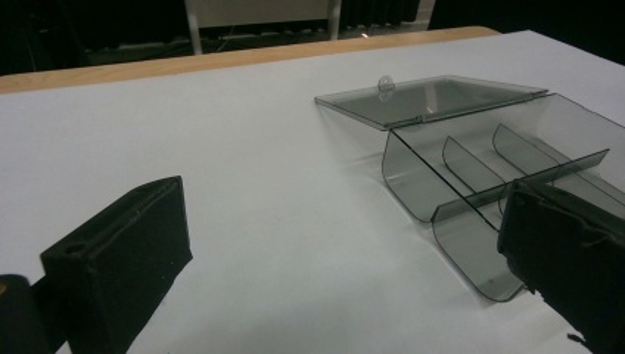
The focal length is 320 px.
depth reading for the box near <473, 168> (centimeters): 26.2
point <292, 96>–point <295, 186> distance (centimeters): 13.6
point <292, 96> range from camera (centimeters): 33.6
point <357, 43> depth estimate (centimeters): 51.7
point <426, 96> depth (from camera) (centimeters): 35.3
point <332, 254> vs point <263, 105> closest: point <332, 254>
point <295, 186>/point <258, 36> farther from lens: point <258, 36>
